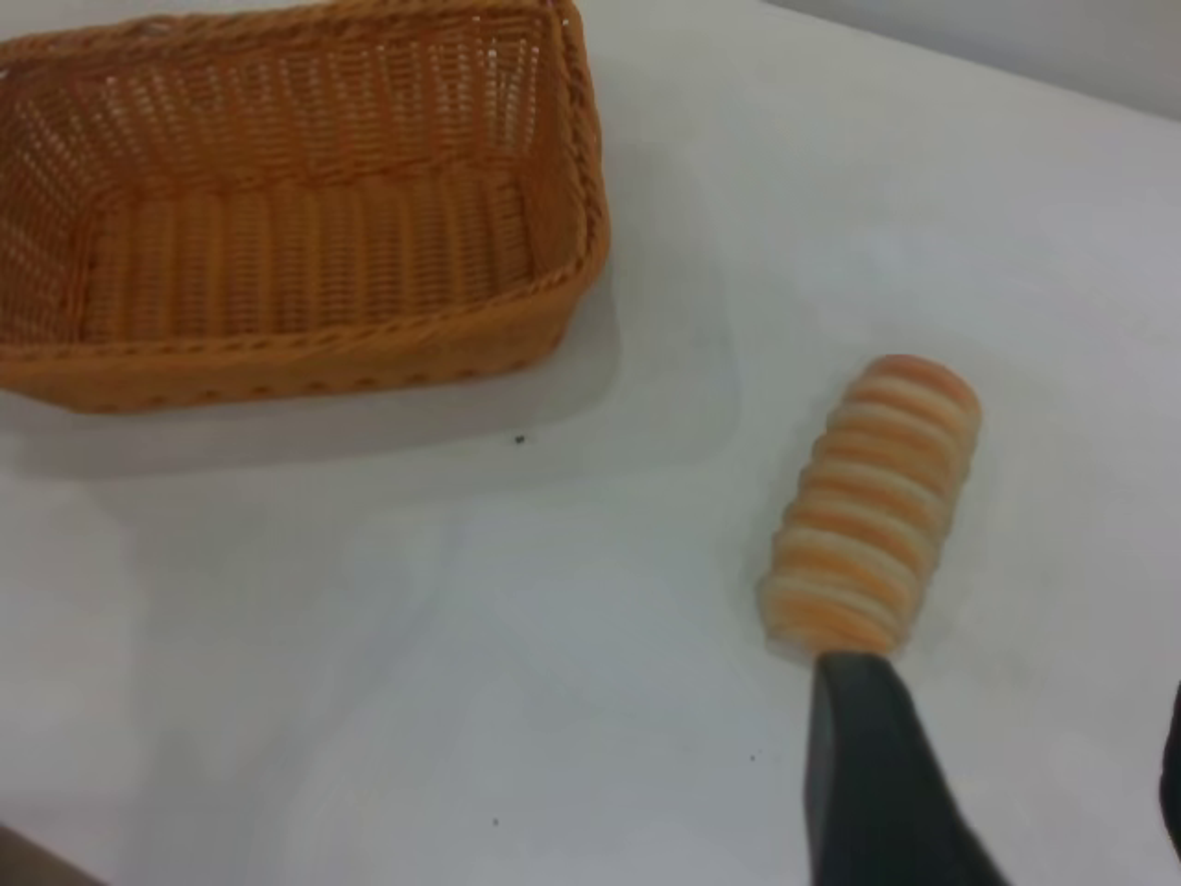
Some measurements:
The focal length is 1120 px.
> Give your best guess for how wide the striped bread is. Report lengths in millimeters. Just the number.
63
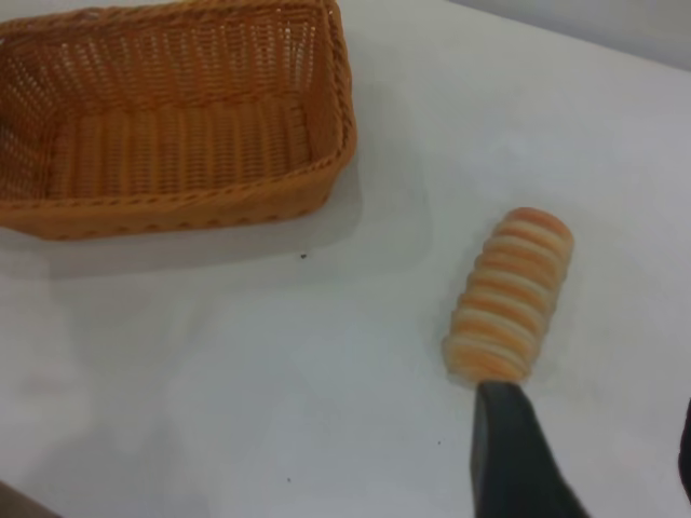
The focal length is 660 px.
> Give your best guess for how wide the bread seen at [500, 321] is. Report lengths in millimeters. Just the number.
62
